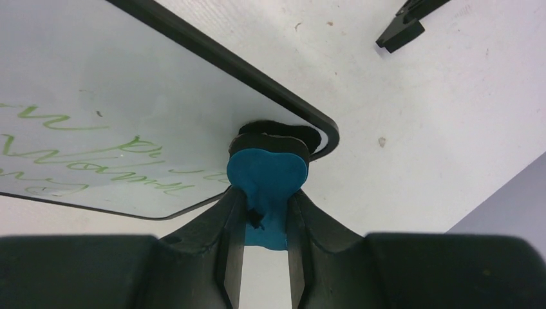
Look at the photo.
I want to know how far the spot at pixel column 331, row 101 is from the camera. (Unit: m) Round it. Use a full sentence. Measured from the camera, the spot at pixel column 331, row 101 is 0.26 meters away.
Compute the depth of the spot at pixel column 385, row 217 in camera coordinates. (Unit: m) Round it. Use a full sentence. The camera depth at the spot at pixel column 385, row 217 is 0.33 meters.
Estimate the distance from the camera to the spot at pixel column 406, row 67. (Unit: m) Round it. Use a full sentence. From where the picture was taken, the spot at pixel column 406, row 67 is about 0.27 meters away.
